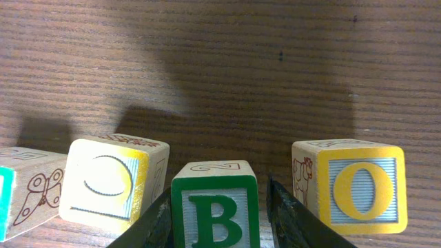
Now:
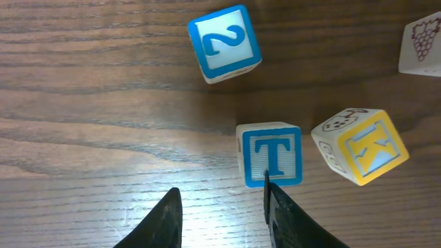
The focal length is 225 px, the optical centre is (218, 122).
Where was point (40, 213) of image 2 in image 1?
out of view
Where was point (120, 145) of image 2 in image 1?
out of view
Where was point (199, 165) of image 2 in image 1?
out of view
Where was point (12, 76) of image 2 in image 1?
out of view
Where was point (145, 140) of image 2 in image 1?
out of view
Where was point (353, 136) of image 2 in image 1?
out of view
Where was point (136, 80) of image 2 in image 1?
out of view
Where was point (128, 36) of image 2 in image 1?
out of view
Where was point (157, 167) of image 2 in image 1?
out of view
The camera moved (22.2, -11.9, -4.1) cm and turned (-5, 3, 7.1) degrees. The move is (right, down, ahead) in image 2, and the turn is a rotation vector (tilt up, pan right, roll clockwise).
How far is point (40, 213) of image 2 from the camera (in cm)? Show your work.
Match in image 1: out of view, so can't triangulate
Depth ≈ 14.5 cm
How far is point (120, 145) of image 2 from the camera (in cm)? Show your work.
Match in image 1: out of view, so can't triangulate
Depth ≈ 14.2 cm
